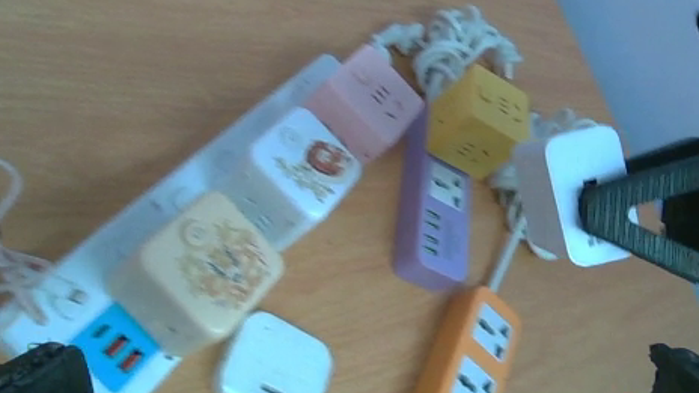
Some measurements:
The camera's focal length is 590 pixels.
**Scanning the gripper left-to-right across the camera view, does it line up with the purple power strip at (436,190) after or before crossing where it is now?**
after

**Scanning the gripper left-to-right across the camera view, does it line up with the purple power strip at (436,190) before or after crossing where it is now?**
after

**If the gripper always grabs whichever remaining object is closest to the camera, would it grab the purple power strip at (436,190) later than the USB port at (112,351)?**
yes

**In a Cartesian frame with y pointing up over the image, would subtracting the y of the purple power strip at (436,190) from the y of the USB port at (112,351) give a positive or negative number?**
negative

